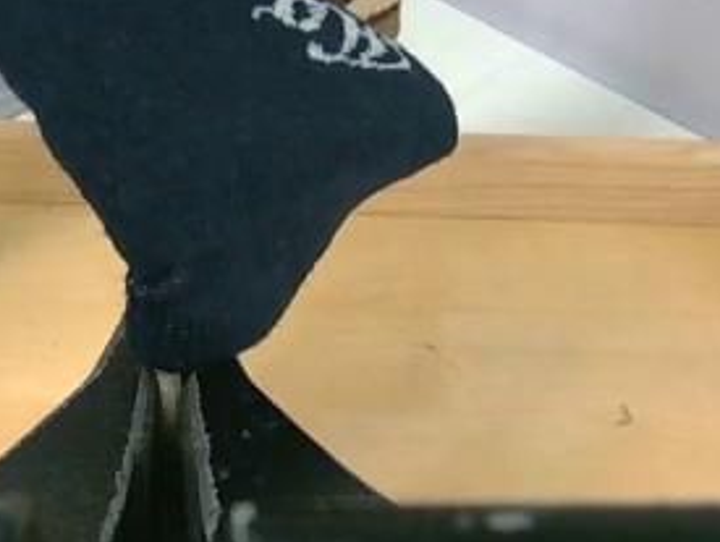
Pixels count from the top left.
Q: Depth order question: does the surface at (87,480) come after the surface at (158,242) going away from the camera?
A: no
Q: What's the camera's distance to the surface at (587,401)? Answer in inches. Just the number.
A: 19.5
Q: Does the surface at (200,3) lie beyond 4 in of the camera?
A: yes
